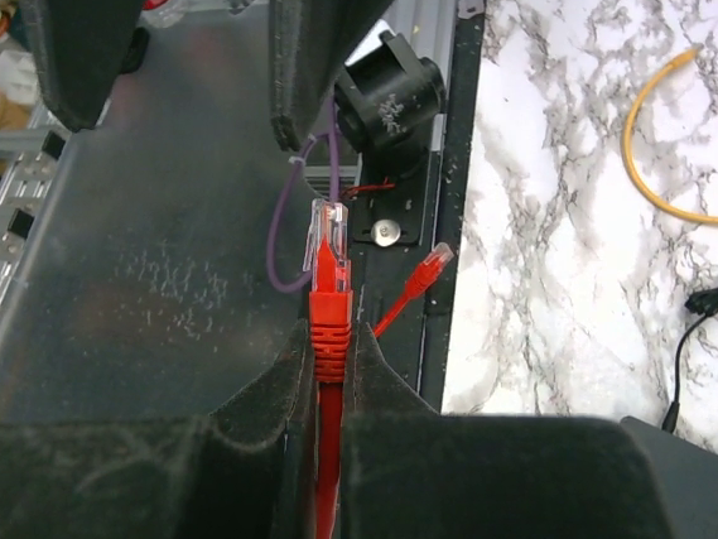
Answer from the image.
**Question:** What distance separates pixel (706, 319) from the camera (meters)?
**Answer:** 0.404 m

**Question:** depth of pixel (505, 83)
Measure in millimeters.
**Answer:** 533 mm

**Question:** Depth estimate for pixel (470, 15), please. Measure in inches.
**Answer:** 23.2 in

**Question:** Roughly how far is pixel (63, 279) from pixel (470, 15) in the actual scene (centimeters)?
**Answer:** 57.8 cm

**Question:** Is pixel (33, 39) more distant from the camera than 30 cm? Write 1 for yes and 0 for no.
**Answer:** 0

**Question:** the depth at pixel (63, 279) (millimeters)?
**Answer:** 580 mm

